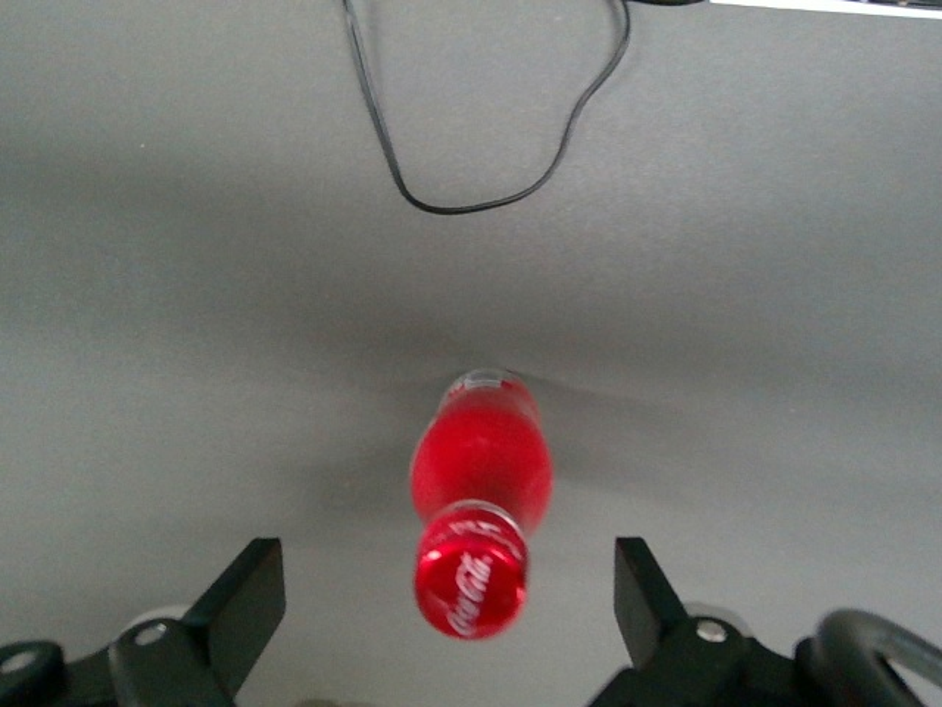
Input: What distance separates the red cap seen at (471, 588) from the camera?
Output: 11.8cm
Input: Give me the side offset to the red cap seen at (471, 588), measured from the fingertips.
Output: right by 0.9cm
